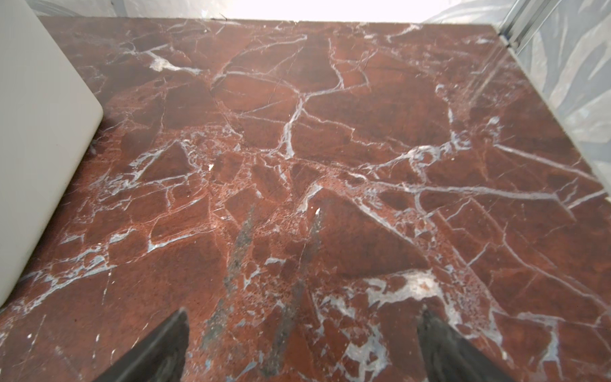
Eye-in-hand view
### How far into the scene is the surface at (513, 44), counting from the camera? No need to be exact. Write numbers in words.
thirty-six centimetres

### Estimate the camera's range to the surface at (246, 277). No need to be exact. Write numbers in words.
sixteen centimetres

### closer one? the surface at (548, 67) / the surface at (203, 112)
the surface at (203, 112)

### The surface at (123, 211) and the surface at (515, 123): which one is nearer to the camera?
the surface at (123, 211)

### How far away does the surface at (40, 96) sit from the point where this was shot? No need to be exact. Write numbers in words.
seventeen centimetres

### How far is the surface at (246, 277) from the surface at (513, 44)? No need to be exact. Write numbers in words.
forty-nine centimetres

